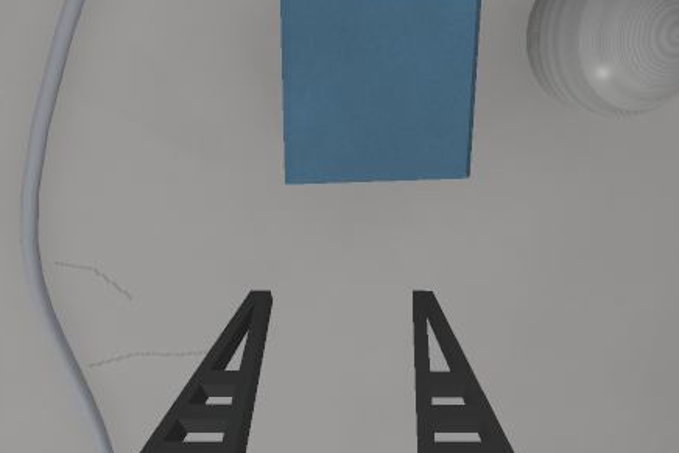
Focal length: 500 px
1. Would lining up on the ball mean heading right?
yep
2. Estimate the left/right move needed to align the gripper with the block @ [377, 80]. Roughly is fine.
0.01 metres to the right, roughly.
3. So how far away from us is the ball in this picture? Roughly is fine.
The depth is 0.10 metres.
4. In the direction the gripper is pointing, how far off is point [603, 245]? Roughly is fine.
Something like 0.03 metres.
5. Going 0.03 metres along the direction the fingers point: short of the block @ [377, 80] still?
nope
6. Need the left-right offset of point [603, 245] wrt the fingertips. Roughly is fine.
0.08 metres to the right, approximately.
